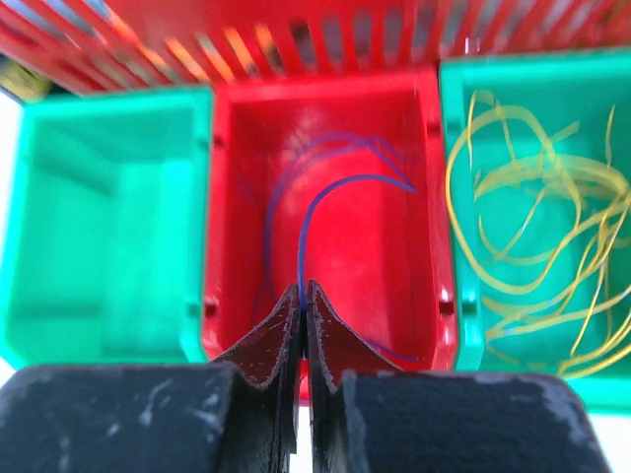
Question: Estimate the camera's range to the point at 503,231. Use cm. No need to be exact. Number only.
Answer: 25

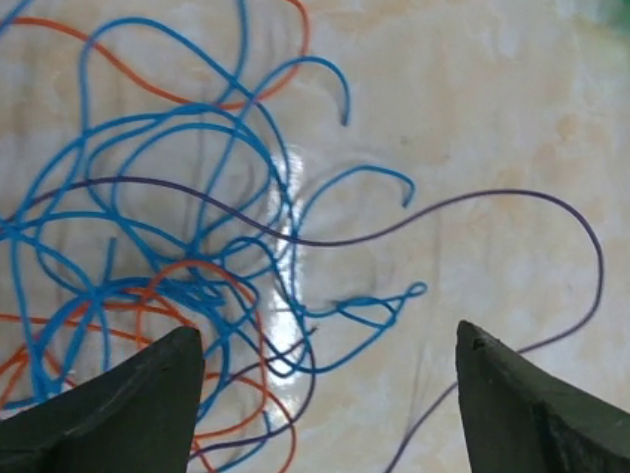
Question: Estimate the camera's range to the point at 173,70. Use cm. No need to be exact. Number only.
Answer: 21

